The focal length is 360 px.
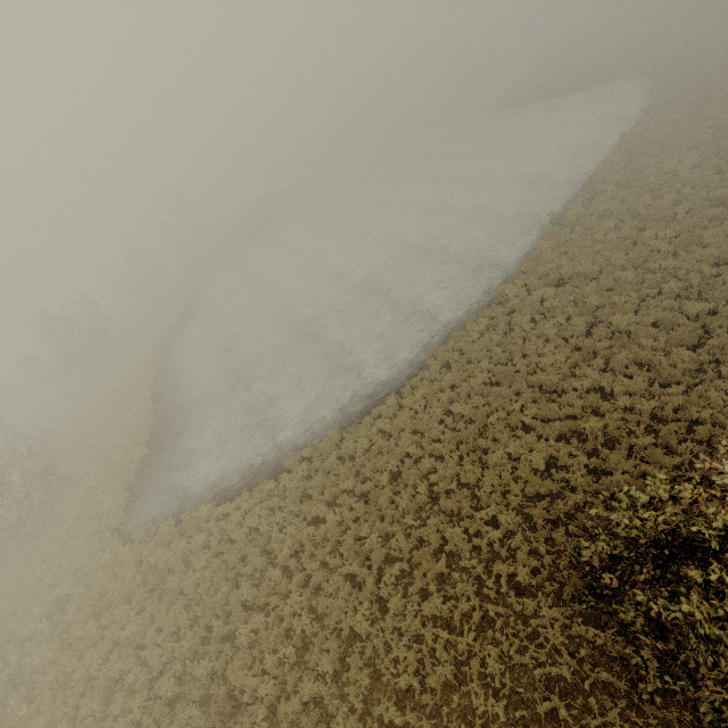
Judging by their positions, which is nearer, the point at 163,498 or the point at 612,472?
the point at 612,472

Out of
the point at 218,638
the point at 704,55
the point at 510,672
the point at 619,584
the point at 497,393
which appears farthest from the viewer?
the point at 704,55

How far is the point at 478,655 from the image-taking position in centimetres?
873

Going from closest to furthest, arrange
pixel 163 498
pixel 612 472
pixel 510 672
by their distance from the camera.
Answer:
pixel 510 672
pixel 612 472
pixel 163 498

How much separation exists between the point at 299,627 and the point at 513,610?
5.80m

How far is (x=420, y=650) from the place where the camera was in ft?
30.3

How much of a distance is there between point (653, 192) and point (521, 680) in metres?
22.9

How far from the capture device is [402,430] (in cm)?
1460

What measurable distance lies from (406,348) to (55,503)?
2069cm

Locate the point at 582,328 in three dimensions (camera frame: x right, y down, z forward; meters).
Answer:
(8.58, -1.40, 14.26)

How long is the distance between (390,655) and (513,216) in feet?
81.8

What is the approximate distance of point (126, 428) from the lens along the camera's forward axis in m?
23.2

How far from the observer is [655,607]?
4703 millimetres

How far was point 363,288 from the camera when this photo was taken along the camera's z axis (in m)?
25.6

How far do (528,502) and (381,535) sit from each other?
466cm

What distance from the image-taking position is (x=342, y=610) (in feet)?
34.6

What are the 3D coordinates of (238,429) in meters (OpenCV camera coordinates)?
(-6.61, 3.44, 19.16)

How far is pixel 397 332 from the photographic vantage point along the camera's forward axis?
20031 millimetres

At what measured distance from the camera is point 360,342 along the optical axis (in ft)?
68.1

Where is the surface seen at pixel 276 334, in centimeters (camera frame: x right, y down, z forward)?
(-606, -202, 2533)

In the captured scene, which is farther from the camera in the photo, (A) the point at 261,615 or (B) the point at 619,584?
(A) the point at 261,615

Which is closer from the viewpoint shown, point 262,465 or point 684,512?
point 684,512
